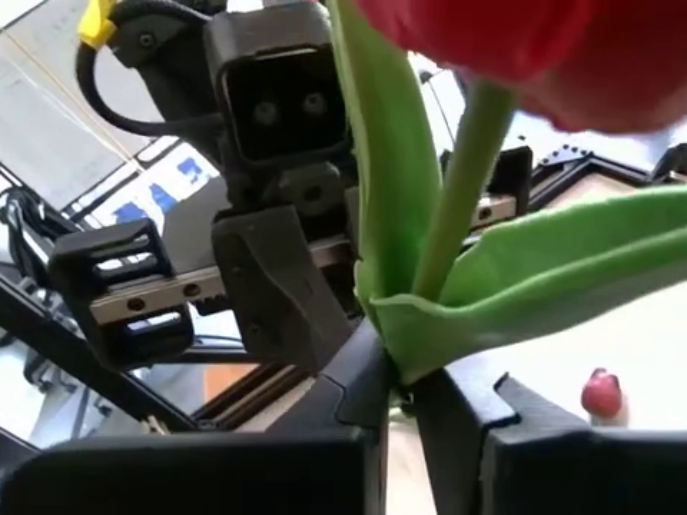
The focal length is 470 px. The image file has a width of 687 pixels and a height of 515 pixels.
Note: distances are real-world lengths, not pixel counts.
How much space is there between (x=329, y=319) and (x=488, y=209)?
89mm

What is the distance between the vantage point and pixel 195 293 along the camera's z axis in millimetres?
174

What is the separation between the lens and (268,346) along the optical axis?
167mm

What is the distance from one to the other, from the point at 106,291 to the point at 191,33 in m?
0.112

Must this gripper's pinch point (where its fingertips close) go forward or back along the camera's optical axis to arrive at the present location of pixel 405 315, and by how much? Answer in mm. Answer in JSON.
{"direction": "back", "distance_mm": 26}

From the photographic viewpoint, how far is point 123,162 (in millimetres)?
3028

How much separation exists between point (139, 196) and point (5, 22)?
1.180 m

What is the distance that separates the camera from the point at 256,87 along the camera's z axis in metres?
0.161

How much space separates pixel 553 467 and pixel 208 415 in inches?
30.08

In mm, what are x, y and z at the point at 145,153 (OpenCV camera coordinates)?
(-1286, -675, 3070)

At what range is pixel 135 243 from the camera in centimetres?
16.4

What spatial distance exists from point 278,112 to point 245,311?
2.85 inches

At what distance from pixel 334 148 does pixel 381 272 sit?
0.098 m

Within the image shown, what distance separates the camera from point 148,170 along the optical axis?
317.6cm

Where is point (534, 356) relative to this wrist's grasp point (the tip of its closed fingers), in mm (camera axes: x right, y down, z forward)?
(201, 94, 405)

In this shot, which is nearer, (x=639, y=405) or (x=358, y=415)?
(x=358, y=415)

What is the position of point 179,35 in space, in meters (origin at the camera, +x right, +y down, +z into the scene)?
(-0.069, -0.094, 0.197)

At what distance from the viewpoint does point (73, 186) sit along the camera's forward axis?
2991 millimetres

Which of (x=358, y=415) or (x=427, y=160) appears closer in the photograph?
(x=358, y=415)

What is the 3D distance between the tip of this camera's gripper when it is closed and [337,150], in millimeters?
96

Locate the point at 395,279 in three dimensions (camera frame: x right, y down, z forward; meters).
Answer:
(0.011, 0.004, 0.093)

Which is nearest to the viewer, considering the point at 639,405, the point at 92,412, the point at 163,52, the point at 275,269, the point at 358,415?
the point at 358,415

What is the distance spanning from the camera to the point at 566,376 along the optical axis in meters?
0.478

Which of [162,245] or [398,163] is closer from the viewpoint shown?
[398,163]

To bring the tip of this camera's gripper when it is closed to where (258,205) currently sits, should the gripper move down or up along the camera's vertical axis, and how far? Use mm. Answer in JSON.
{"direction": "up", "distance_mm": 38}

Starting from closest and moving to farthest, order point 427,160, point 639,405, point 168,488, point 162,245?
point 168,488
point 427,160
point 162,245
point 639,405

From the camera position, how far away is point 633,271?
0.218 feet
